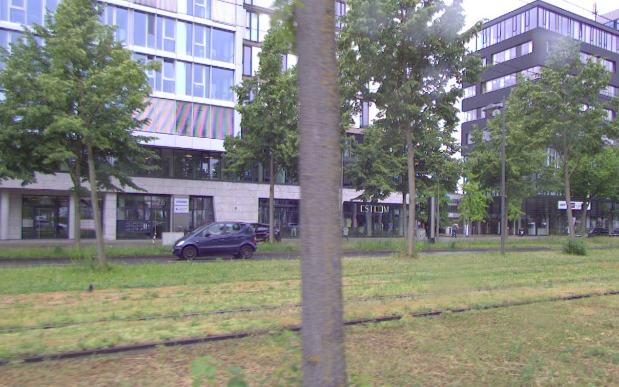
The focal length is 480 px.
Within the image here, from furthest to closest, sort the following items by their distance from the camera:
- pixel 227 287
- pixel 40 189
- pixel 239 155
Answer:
pixel 40 189, pixel 239 155, pixel 227 287

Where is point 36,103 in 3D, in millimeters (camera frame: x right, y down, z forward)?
(-11047, -3485, 19986)

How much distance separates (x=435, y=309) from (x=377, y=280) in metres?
2.82

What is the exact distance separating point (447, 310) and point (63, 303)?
577 cm

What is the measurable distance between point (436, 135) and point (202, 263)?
2218 centimetres

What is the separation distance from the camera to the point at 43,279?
9.88 metres

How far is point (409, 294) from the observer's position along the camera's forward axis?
8.34 metres

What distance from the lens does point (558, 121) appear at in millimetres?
21326

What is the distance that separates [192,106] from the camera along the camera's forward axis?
1446 inches

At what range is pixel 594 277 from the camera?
11.0m

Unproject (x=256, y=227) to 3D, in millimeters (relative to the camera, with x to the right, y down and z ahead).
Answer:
(-2339, 1449, 21329)

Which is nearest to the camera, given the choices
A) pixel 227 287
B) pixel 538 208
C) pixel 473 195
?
pixel 227 287

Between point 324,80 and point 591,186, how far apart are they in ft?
146

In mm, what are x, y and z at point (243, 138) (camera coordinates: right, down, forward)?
(-3830, -3040, 28314)

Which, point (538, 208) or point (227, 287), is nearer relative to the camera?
point (227, 287)

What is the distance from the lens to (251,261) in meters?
14.4

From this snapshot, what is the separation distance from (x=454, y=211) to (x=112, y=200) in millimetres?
46819

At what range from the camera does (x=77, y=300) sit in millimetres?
7880

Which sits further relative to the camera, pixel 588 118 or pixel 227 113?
pixel 227 113

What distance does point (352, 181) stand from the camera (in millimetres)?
2499

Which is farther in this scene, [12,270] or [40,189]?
[40,189]

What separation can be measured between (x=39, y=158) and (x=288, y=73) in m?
22.7

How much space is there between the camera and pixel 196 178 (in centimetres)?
3881
